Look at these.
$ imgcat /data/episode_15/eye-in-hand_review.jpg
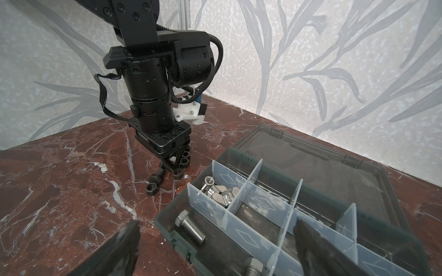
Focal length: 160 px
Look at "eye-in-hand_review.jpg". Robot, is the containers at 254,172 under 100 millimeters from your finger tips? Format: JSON {"value": false}
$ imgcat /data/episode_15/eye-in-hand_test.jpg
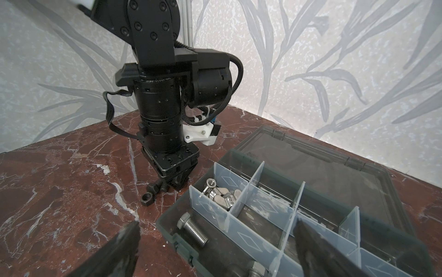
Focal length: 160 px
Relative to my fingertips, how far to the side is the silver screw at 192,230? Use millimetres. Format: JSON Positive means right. {"right_mm": -31}
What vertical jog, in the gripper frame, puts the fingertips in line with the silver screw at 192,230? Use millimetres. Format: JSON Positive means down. {"down_mm": 129}
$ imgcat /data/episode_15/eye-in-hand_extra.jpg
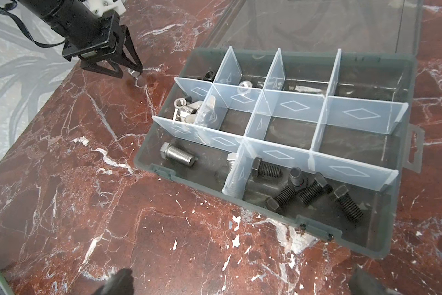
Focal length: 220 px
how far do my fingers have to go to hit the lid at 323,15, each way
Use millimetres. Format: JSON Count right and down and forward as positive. {"right_mm": 142, "down_mm": -115, "forward_mm": 350}
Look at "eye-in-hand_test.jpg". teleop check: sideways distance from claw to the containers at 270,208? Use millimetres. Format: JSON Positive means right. {"right_mm": 90}
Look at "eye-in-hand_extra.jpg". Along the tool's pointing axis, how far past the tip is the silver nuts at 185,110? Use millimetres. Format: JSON {"value_mm": 253}
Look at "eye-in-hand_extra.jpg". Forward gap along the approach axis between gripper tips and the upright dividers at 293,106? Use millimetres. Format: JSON {"value_mm": 205}
